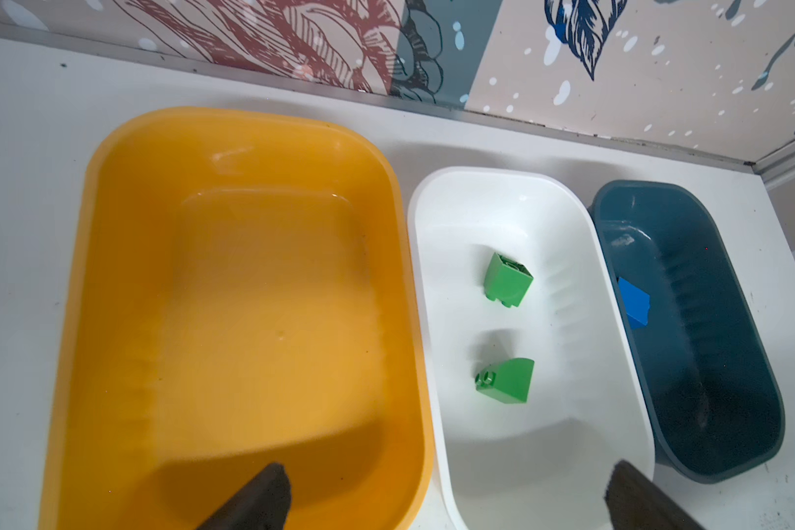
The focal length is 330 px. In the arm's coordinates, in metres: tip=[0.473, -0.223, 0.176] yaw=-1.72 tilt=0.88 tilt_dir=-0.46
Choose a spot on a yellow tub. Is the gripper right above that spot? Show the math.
Yellow tub: pixel (232, 306)
Going straight down, the gripper lands at: (366, 445)
Offset right in the picture ≈ -0.097 m
Offset up in the picture ≈ 0.085 m
Picture right, in the arm's axes = (cos(yaw), sin(yaw)) = (cos(-1.72), sin(-1.72)) = (-0.149, -0.989)
Picture up, in the arm's axes = (-sin(yaw), cos(yaw)) = (0.989, -0.149)
Move = offset right · picture right + offset up · picture up = -0.097 · (-0.149, -0.989) + 0.085 · (0.989, -0.149) = (0.099, 0.083) m
New position = tip + move = (0.473, -0.223) + (0.099, 0.083) = (0.572, -0.140) m
Distance to move = √(0.099² + 0.083²) = 0.129 m
Lined up (within 0.02 m)? 0.129 ≥ 0.02, so no
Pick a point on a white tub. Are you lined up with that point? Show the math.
White tub: pixel (538, 485)
Going straight down, the gripper lands at: (366, 445)
Offset right in the picture ≈ 0.136 m
Offset up in the picture ≈ -0.032 m
Picture right, in the arm's axes = (cos(yaw), sin(yaw)) = (cos(-1.72), sin(-1.72)) = (-0.149, -0.989)
Picture up, in the arm's axes = (-sin(yaw), cos(yaw)) = (0.989, -0.149)
Move = offset right · picture right + offset up · picture up = 0.136 · (-0.149, -0.989) + (-0.032) · (0.989, -0.149) = (-0.052, -0.130) m
New position = tip + move = (0.473, -0.223) + (-0.052, -0.130) = (0.421, -0.353) m
Distance to move = √((-0.052)² + (-0.130)²) = 0.140 m
Lined up (within 0.02 m)? 0.140 ≥ 0.02, so no
